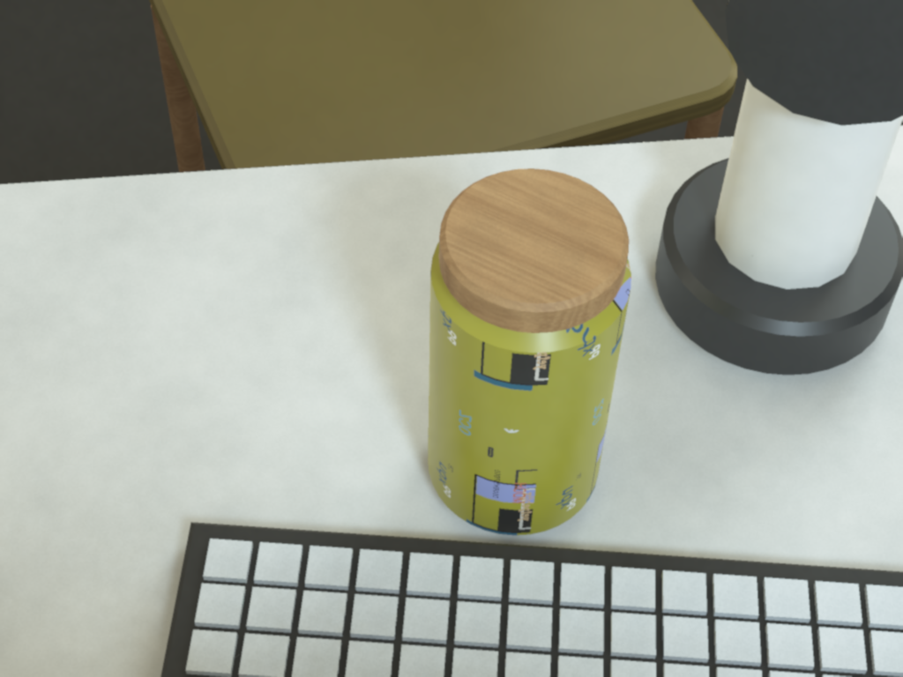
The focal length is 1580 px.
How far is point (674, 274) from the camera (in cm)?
66.3
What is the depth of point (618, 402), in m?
0.658
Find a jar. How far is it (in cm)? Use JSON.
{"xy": [524, 347], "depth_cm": 51.7}
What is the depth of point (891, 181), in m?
0.738
